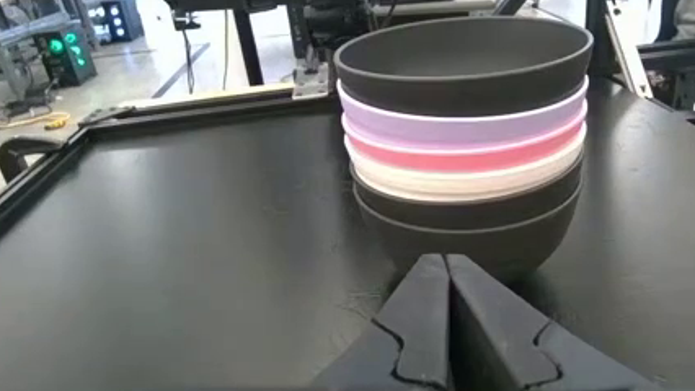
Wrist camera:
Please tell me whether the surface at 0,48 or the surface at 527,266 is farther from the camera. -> surface at 0,48
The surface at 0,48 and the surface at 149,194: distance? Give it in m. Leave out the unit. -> 5.041
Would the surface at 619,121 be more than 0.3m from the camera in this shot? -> yes
